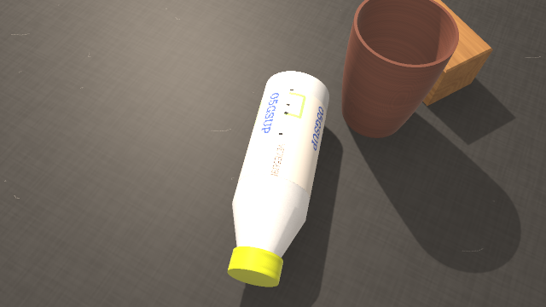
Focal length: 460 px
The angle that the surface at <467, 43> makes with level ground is 0°.
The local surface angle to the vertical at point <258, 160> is 59°.
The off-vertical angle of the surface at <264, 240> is 68°.
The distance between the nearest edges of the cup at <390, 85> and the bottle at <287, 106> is 10 mm.
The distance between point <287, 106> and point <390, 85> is 65 mm.
